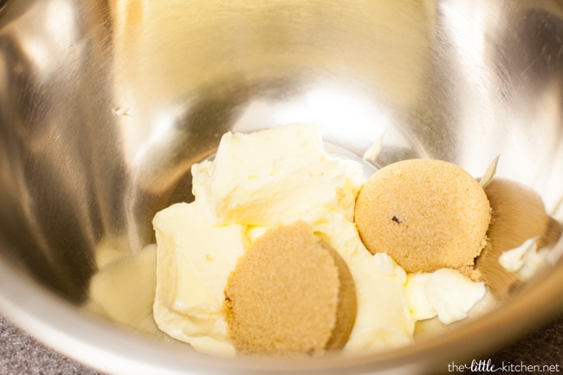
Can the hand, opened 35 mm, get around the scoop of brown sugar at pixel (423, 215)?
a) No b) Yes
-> a
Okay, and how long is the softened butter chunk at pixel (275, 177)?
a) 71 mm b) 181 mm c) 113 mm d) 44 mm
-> a
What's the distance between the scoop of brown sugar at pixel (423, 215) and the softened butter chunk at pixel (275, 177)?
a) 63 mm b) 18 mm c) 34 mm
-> a
